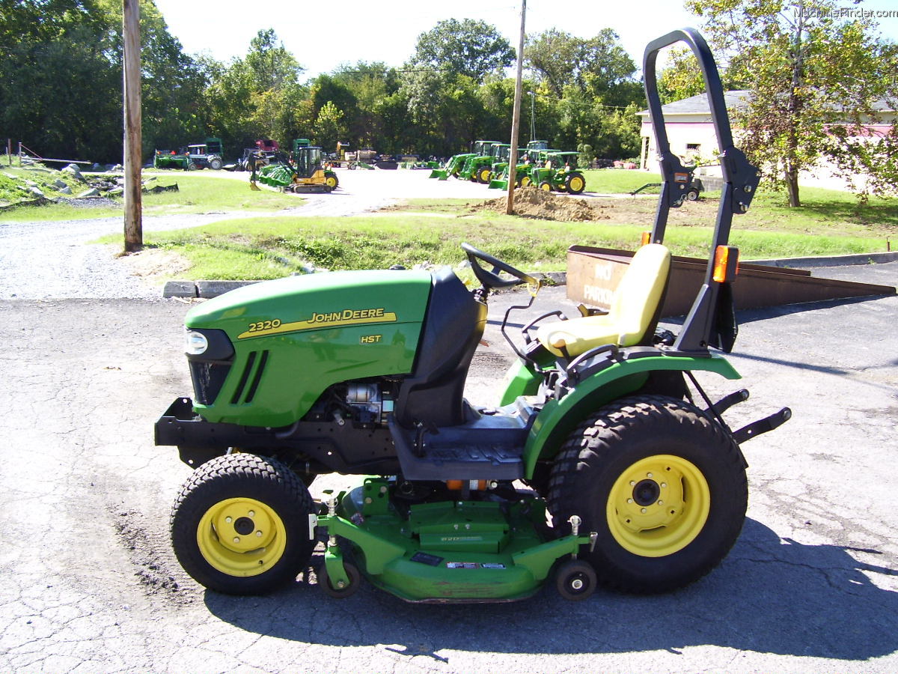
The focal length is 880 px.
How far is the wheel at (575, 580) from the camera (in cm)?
349.3
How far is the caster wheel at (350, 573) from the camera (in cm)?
342.1
